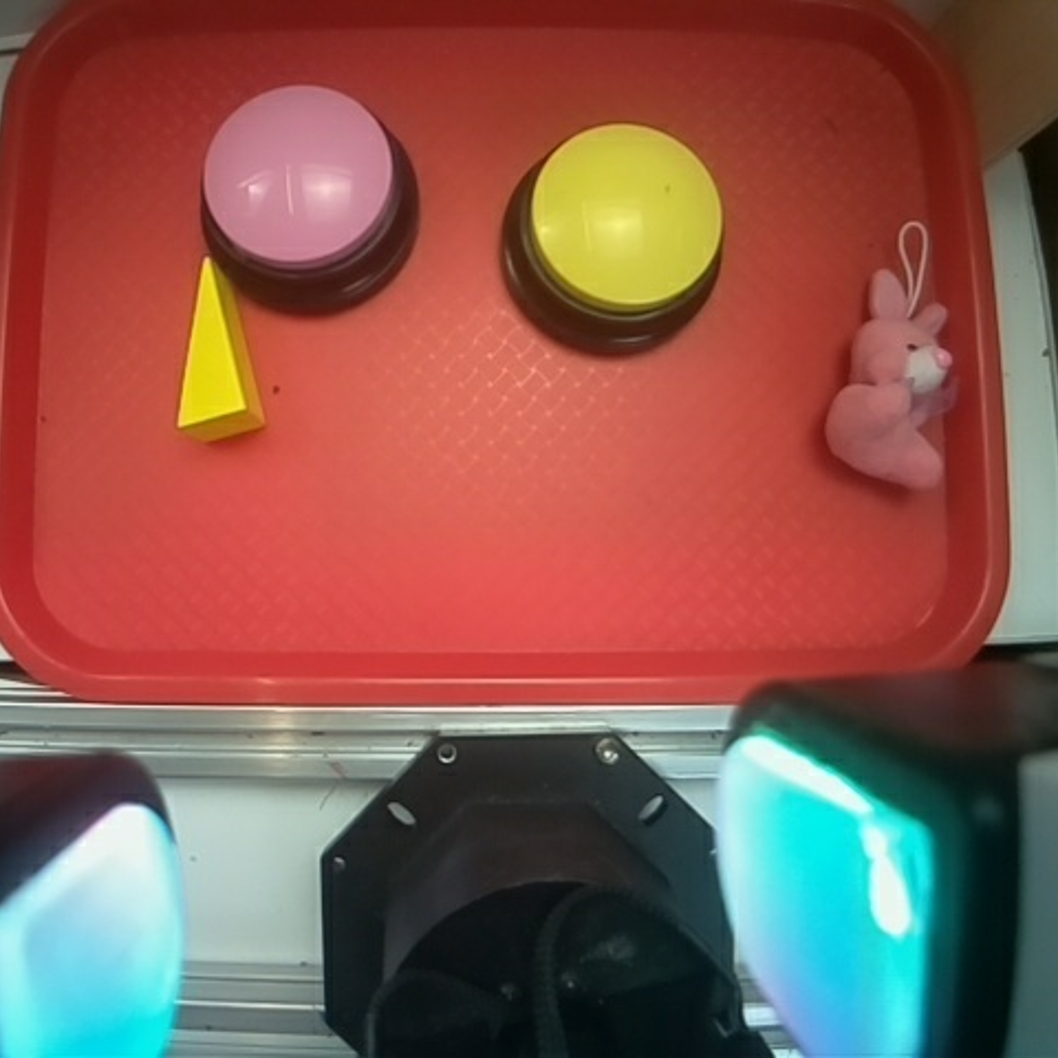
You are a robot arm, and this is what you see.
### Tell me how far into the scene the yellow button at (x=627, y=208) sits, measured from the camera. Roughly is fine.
273 mm from the camera.

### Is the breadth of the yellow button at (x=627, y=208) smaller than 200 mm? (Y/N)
Y

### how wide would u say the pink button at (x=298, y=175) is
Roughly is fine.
I'd put it at 74 mm.

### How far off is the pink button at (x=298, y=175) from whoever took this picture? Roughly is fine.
Around 273 mm.

